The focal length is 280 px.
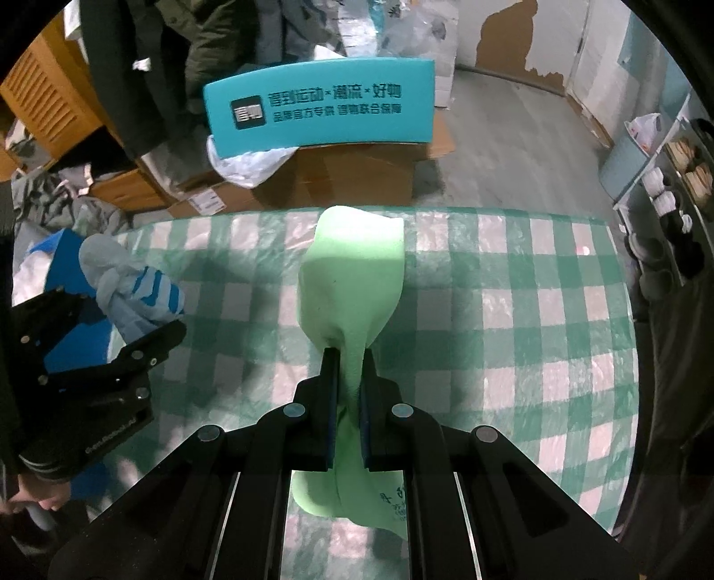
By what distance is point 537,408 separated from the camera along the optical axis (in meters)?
0.182

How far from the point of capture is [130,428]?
0.086 metres

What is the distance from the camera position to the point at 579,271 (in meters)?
0.205

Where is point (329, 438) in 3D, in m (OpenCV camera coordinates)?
(-0.005, 0.042, 0.070)

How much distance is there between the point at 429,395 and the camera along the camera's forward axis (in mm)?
206

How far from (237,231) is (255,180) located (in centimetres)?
19.5

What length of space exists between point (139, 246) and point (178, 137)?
30.9cm

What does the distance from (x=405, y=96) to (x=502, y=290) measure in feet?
0.949

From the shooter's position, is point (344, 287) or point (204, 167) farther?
point (204, 167)

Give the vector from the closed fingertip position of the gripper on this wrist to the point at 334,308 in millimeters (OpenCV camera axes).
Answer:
(-6, -27, 0)

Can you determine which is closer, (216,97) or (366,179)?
(216,97)

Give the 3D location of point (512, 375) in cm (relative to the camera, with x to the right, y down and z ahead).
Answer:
(14.4, 7.5, 19.8)

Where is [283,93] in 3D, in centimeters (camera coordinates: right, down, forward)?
(-8.7, -27.5, 30.9)

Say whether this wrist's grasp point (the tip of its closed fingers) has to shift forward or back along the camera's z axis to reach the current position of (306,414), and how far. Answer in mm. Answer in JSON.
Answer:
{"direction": "back", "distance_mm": 53}

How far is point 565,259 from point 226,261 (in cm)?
34.2

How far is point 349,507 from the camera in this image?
103mm

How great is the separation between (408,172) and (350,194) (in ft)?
0.400

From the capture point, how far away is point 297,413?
0.076m

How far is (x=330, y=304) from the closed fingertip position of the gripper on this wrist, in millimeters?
31

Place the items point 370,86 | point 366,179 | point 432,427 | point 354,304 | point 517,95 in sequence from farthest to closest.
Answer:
1. point 517,95
2. point 366,179
3. point 370,86
4. point 354,304
5. point 432,427

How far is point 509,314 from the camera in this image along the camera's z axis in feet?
0.704

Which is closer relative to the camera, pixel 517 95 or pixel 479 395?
pixel 479 395

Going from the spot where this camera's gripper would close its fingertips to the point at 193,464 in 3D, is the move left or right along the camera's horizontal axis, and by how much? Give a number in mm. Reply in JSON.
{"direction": "left", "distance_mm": 39}

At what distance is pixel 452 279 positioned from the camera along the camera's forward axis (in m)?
0.229

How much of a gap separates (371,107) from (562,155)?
3.093ft

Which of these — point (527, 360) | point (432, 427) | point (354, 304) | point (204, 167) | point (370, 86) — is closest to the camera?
point (432, 427)

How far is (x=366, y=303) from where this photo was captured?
0.425 feet
